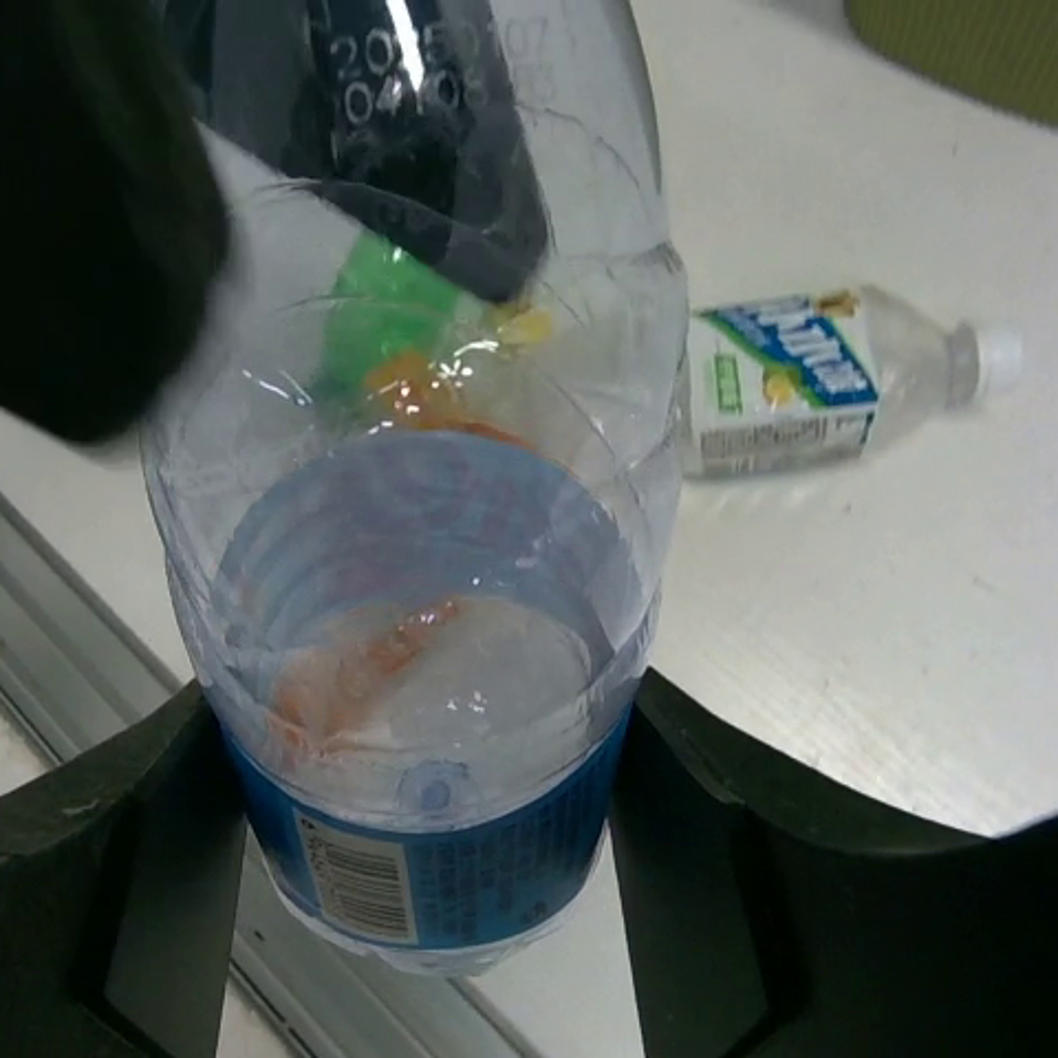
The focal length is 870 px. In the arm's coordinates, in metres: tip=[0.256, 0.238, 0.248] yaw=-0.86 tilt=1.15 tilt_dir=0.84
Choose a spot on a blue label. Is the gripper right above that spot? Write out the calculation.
Blue label: at (792, 336)
Going straight down, the gripper lands at: (592, 745)
Error right in the picture ≈ 0.096 m
Error up in the picture ≈ 0.153 m
Picture right, in the arm's axes = (cos(yaw), sin(yaw)) = (cos(-0.86), sin(-0.86)) = (0.652, -0.758)
Picture up, in the arm's axes = (-sin(yaw), cos(yaw)) = (0.758, 0.652)
Move = error right × picture right + error up × picture up = 0.096 × (0.652, -0.758) + 0.153 × (0.758, 0.652) = (0.179, 0.027) m
New position = tip + move = (0.256, 0.238) + (0.179, 0.027) = (0.435, 0.265) m
Distance to move = √(0.179² + 0.027²) = 0.181 m
Lined up (within 0.02 m)? 0.181 ≥ 0.02, so no
